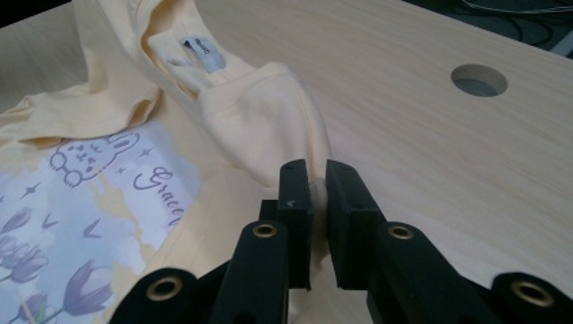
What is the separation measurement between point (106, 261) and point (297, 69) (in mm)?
246

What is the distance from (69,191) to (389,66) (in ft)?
1.056

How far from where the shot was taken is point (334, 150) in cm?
24.6

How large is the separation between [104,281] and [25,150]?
175 millimetres

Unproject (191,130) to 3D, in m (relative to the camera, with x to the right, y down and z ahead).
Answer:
(-0.088, -0.029, 0.273)

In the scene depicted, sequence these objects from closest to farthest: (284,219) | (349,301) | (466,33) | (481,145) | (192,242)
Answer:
1. (284,219)
2. (349,301)
3. (192,242)
4. (481,145)
5. (466,33)

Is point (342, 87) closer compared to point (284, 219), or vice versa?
point (284, 219)

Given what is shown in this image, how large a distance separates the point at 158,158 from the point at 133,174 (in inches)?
0.95

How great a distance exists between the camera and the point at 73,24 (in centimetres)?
42.8

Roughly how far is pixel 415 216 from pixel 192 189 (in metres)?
0.169

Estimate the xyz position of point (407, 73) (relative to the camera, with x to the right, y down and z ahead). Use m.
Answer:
(0.124, -0.090, 0.298)

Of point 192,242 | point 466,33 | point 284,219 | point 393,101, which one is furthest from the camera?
point 466,33

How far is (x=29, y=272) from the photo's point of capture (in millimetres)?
205

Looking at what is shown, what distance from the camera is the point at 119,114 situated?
11.23 inches

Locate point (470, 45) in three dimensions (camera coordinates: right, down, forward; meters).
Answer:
(0.201, -0.127, 0.317)

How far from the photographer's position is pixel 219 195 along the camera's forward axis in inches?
8.83

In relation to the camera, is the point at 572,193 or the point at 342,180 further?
the point at 572,193

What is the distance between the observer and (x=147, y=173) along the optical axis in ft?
0.791

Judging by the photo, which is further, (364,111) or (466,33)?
(466,33)

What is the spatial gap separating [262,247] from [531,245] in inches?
8.28

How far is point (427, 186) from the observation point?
0.723ft

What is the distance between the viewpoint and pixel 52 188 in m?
0.249

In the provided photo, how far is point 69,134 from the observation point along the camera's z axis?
0.275 m
